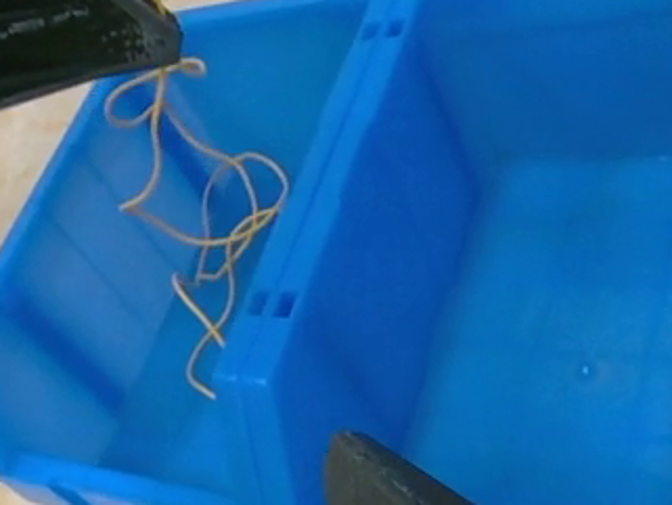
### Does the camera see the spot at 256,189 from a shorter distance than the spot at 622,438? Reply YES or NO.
NO

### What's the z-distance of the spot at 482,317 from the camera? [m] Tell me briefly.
About 0.415 meters from the camera.

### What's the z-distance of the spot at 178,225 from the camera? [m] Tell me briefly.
Estimated at 0.495 meters.

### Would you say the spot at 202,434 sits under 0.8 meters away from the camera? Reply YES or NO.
YES

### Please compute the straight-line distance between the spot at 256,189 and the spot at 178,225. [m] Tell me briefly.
0.051 meters or so.

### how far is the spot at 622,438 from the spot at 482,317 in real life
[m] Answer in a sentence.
That's roughly 0.080 meters.

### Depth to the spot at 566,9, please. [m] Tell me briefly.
0.386 meters from the camera.

